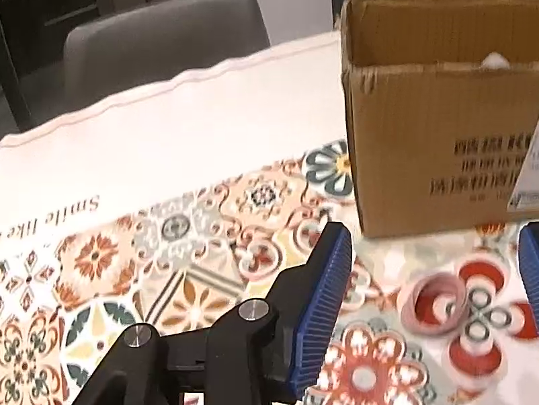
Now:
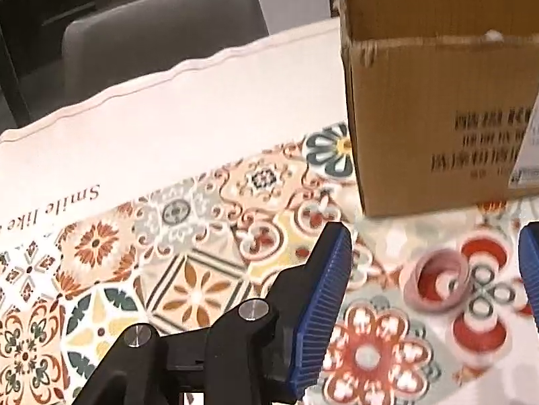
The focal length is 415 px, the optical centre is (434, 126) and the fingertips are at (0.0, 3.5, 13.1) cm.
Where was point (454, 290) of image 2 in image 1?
[451, 313]
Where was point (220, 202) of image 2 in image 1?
[220, 219]
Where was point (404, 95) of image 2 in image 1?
[404, 121]
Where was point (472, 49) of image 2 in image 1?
[472, 76]
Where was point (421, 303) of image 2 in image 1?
[418, 326]
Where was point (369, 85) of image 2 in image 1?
[369, 111]
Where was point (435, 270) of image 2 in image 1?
[432, 293]
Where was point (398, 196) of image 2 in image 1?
[397, 218]
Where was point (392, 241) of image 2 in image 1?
[390, 262]
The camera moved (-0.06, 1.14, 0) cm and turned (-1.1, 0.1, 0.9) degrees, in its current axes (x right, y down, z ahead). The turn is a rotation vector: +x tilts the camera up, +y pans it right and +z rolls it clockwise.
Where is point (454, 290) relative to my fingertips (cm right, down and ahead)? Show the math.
In image 1: (451, 313)
Lens distortion: too large to triangulate
Estimated depth: about 24.4 cm
Right of the camera: about 1.2 cm
Down from the camera: about 10.2 cm
From the fingertips = (right, down, depth) - fingertips = (1.2, 10.2, 24.4) - (0.0, 3.5, 13.1) = (1.2, 6.7, 11.3) cm
If I closed now, would that point be between the fingertips? no
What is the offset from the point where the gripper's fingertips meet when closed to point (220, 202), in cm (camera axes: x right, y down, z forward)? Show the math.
In image 1: (220, 219)
Lens distortion: too large to triangulate
Estimated depth: about 32.0 cm
Right of the camera: about -18.5 cm
Down from the camera: about 6.6 cm
From the fingertips = (right, down, depth) - fingertips = (-18.5, 6.6, 32.0) - (0.0, 3.5, 13.1) = (-18.5, 3.1, 18.9) cm
If I closed now, would that point be between the fingertips? no
